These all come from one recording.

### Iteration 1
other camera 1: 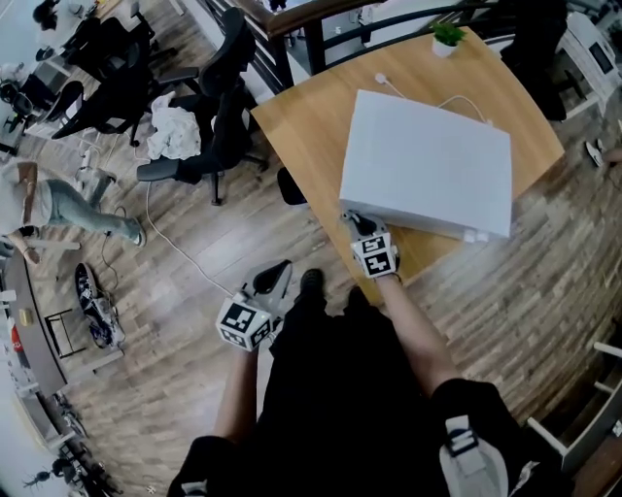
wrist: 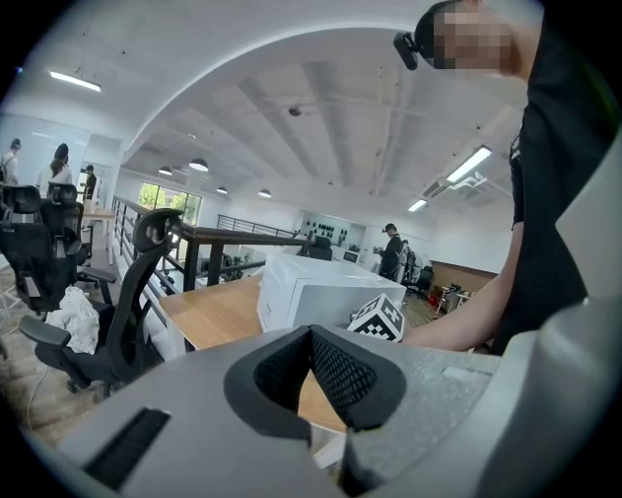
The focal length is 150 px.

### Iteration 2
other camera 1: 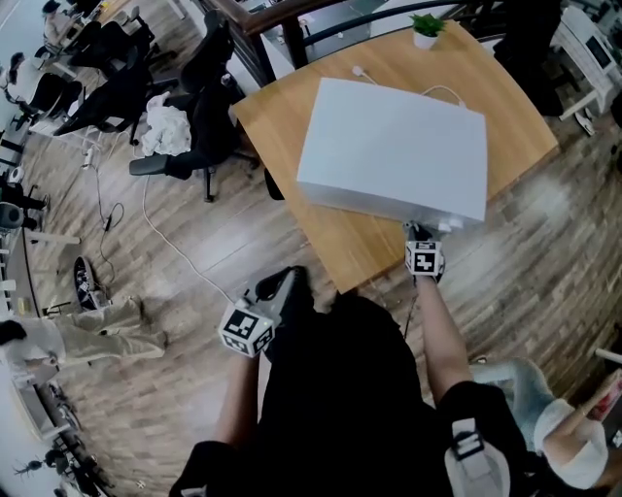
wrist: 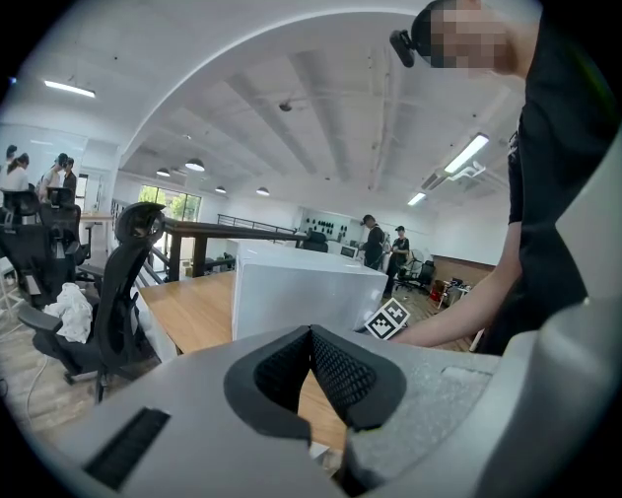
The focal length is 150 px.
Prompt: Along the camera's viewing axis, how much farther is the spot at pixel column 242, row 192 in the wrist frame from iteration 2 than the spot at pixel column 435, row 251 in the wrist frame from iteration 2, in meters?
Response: That's about 1.80 m.

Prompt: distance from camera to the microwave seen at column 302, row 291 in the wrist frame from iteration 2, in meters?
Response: It's roughly 0.32 m from the lens.

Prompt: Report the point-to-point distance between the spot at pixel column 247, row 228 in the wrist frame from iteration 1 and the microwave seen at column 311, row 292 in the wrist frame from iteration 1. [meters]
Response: Just about 6.39 m.

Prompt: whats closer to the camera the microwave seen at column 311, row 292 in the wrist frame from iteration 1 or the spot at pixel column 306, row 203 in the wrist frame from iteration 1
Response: Should be the microwave seen at column 311, row 292 in the wrist frame from iteration 1.

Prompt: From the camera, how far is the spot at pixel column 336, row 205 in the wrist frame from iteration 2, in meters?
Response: Depth: 5.35 m.

